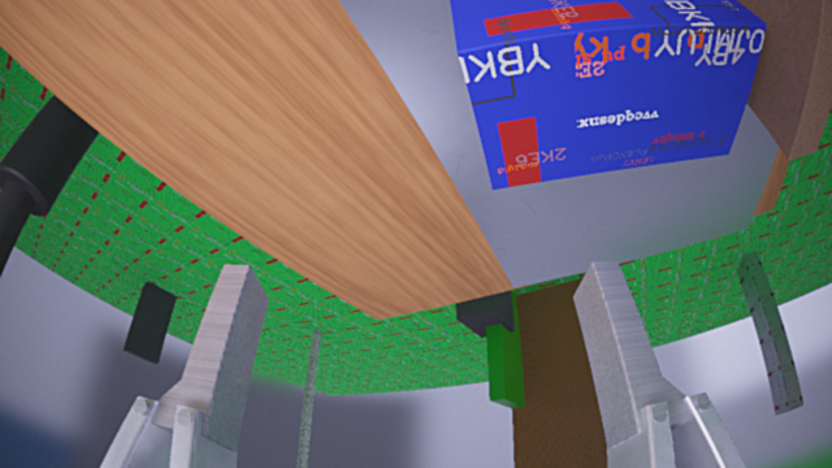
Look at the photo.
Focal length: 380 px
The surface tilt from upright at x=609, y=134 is 90 degrees.
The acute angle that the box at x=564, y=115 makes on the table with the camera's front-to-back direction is 72 degrees.
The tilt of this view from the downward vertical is 55 degrees.
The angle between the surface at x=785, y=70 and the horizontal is 90 degrees.
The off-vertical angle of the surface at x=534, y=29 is 0 degrees.
